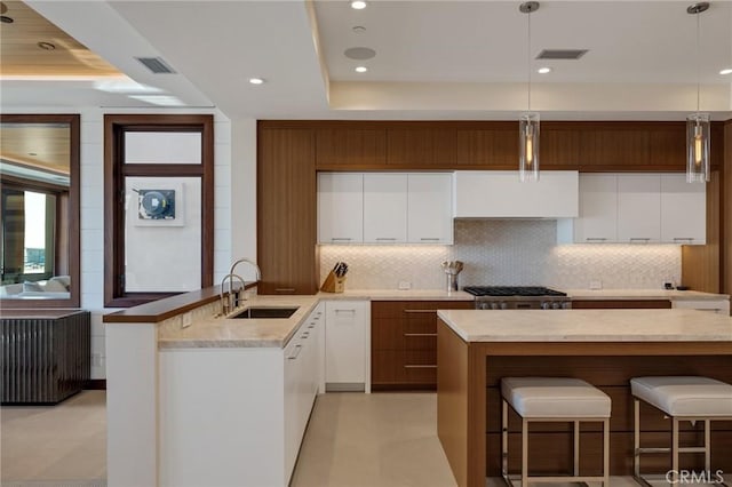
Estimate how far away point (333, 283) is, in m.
4.76
